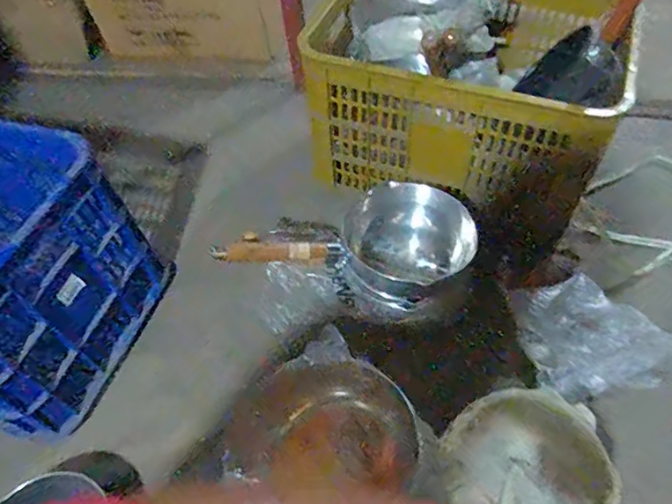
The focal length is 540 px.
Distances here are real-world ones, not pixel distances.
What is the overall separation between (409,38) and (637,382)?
682mm

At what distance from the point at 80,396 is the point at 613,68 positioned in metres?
0.992

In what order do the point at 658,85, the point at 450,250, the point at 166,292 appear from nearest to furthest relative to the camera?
the point at 450,250
the point at 166,292
the point at 658,85

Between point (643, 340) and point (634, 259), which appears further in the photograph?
point (634, 259)

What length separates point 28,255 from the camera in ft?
2.387

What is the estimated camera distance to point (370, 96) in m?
0.889

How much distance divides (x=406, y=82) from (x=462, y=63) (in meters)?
0.127

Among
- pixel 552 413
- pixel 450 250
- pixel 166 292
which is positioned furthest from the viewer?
pixel 166 292

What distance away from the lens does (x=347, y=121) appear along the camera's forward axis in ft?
3.127

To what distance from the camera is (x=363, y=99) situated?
0.898 meters

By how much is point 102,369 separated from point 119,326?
73 millimetres

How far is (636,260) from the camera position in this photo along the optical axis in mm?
982

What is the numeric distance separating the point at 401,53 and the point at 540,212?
371 mm

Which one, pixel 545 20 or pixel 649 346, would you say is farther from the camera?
pixel 545 20

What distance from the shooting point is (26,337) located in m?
0.753

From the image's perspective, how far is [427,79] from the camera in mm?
851

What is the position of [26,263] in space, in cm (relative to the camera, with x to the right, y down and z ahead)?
(-41.1, 1.6, 72.8)

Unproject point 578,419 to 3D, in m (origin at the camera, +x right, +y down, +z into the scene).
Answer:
(0.319, 0.221, 0.696)

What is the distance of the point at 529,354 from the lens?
33.88 inches

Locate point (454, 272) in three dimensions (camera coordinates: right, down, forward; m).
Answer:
(0.182, 0.032, 0.820)

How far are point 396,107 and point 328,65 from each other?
13.3 centimetres

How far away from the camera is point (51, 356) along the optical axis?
0.803m

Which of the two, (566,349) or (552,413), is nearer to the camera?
(552,413)
